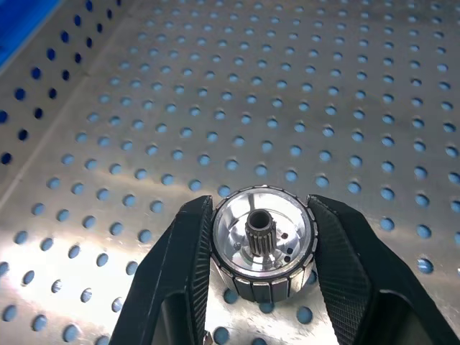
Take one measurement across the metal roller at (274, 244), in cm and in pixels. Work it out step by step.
True size ≈ 3.1 cm
Edge pixels: (212, 244), (315, 244)
Apparent size = 315 − 212 = 103 px
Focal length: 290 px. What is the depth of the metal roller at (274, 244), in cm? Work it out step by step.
Depth = focal length × true size / apparent size = 290 × 3.1 / 103 = 8.7 cm
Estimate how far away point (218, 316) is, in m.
0.120
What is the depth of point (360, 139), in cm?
15.9
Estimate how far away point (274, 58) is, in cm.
19.2
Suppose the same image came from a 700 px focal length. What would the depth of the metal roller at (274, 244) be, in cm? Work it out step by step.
Depth = focal length × true size / apparent size = 700 × 3.1 / 103 = 21.1 cm
